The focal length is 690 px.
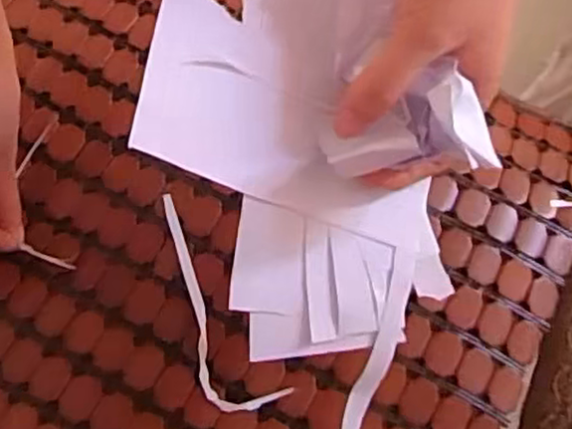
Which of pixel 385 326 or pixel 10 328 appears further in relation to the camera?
pixel 10 328

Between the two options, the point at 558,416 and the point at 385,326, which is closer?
the point at 385,326

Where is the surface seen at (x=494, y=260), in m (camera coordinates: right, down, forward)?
(0.113, 0.025, 0.399)

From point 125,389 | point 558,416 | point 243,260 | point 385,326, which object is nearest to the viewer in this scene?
point 243,260

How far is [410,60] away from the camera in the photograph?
10.35 inches

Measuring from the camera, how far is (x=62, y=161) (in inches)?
15.09

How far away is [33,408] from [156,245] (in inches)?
4.12

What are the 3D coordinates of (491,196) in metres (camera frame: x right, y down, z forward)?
(0.117, -0.011, 0.417)

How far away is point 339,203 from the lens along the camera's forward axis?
0.972 ft

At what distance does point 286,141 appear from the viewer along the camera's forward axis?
0.283m

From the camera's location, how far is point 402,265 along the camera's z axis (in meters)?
0.311

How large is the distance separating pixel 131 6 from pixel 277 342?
239mm

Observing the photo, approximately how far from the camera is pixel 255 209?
10.88 inches

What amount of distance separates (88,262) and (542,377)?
0.253m

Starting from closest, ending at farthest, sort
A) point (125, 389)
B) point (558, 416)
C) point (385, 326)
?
point (385, 326) < point (125, 389) < point (558, 416)

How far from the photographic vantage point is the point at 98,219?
0.376 meters

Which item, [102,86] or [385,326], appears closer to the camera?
[385,326]

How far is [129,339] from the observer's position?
0.353m

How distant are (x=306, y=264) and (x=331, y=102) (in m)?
0.068

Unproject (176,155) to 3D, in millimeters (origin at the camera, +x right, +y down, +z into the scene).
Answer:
(-41, -22, 255)

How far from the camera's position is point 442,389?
14.56 inches

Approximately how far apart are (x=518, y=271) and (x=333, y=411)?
0.132m

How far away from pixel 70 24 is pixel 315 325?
0.248 meters
